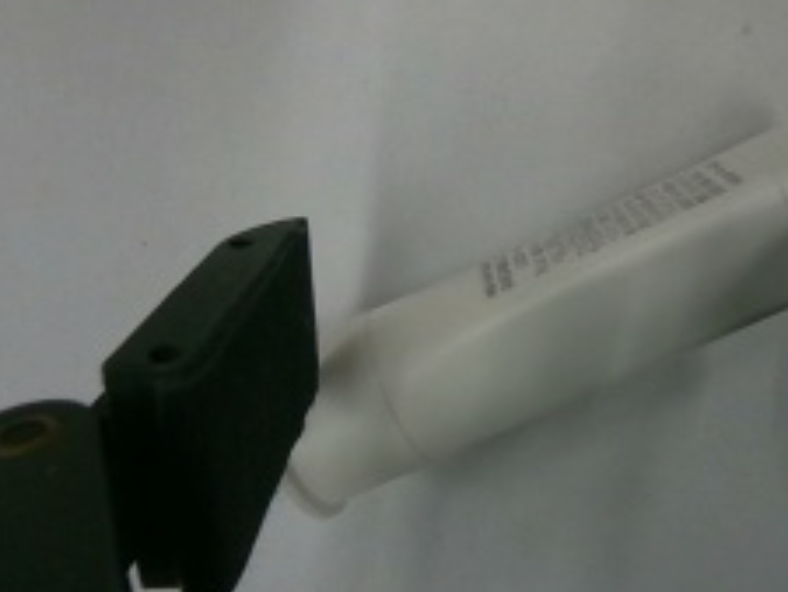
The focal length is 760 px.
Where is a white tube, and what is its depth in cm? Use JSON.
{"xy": [467, 359], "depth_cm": 10.6}
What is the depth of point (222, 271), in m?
0.080
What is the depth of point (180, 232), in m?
0.128
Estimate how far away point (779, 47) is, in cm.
11.9
